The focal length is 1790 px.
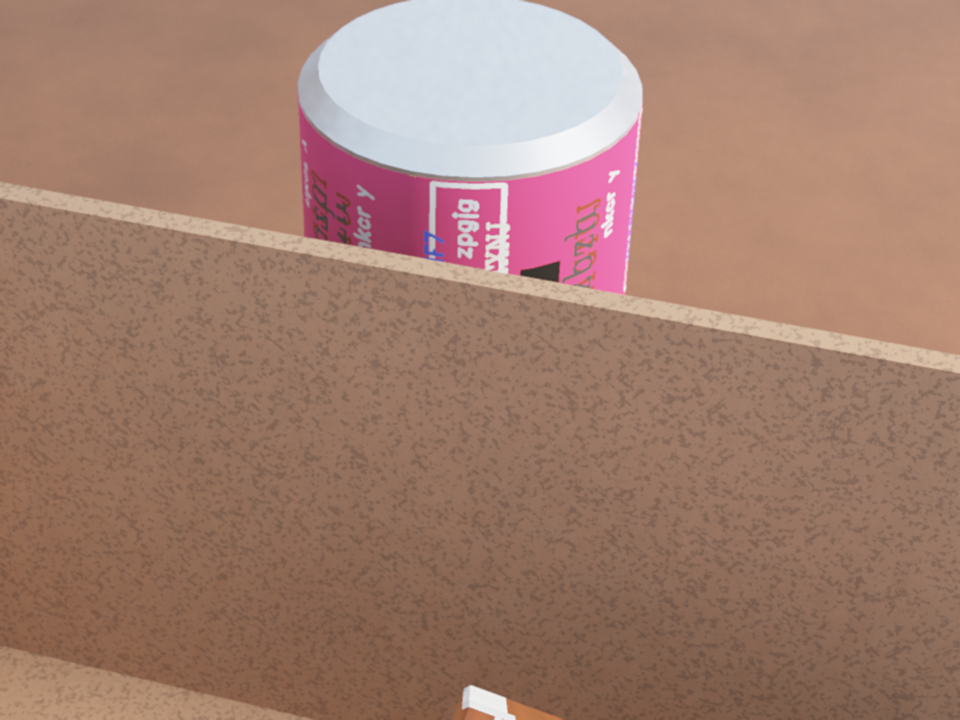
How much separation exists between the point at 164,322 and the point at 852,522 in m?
0.12

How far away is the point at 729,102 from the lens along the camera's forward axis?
1.888 ft

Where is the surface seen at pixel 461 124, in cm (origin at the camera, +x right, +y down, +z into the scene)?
(-0.3, -4.3, 32.5)

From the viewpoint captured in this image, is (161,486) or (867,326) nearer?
(161,486)

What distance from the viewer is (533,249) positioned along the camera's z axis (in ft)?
1.08

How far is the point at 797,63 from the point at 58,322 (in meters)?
0.34

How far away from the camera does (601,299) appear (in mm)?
287

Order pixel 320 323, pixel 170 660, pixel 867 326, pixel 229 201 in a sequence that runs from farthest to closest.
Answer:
pixel 229 201, pixel 867 326, pixel 170 660, pixel 320 323

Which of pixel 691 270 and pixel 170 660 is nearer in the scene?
pixel 170 660

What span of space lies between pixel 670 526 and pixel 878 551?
3.5cm

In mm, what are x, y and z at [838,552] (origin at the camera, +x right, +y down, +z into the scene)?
(60, 32, 303)

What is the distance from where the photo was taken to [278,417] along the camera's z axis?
31.9 cm

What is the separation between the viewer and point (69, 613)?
1.211ft

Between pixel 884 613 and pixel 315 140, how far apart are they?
0.437ft

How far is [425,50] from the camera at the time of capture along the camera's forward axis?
0.35 metres

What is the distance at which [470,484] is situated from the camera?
1.038 ft

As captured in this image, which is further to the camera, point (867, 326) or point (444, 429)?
point (867, 326)

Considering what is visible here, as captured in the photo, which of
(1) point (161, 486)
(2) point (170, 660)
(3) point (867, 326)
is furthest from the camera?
(3) point (867, 326)

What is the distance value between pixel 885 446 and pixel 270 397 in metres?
0.11

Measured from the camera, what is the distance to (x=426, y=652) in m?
0.35

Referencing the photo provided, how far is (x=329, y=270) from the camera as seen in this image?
0.971 ft

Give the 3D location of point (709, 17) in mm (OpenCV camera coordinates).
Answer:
(79, -119, 621)

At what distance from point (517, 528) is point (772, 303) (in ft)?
0.63
